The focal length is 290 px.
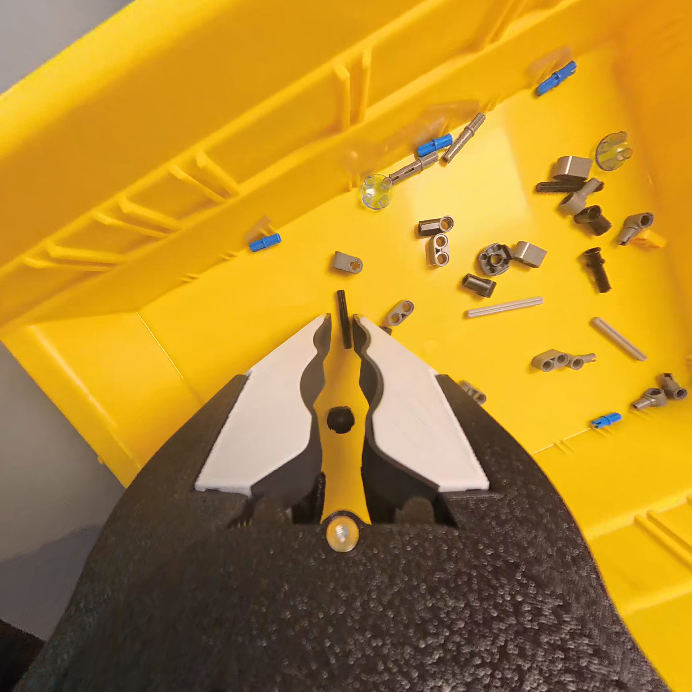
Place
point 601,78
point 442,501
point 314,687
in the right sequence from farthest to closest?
1. point 601,78
2. point 442,501
3. point 314,687

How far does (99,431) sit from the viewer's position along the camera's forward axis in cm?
11.8

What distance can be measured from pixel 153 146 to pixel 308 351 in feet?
0.23

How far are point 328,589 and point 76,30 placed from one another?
224 millimetres

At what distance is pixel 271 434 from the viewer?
7.5cm

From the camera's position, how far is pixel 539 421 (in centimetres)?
16.9

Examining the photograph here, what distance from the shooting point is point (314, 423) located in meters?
0.08

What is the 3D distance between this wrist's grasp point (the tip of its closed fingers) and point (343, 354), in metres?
0.02

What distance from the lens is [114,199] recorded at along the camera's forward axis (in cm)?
7.2

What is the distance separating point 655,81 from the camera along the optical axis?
0.12 meters

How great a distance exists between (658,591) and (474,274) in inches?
5.63

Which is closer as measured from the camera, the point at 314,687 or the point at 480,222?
the point at 314,687

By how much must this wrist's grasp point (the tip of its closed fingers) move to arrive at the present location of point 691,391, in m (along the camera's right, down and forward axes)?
(0.195, 0.040, 0.011)

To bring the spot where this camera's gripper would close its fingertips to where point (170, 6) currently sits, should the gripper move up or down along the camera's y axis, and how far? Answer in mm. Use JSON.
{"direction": "up", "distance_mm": 38}

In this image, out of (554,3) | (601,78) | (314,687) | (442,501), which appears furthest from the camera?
(601,78)

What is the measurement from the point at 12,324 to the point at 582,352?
257 millimetres

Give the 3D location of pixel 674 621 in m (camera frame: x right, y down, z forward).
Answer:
(0.114, 0.095, 0.100)

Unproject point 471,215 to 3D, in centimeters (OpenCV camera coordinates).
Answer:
(6.2, -6.5, 14.4)

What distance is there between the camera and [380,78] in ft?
0.27

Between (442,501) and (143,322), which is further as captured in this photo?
(143,322)

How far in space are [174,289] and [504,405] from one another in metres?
0.19

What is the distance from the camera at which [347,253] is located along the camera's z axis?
147mm

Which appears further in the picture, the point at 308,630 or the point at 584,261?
the point at 584,261

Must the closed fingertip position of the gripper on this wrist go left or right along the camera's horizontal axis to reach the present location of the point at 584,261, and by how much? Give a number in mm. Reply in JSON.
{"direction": "right", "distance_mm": 123}

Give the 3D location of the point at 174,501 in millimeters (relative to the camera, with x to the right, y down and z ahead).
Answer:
(-35, 32, 60)

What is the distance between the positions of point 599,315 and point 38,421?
0.32m

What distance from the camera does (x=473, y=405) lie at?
0.274 feet
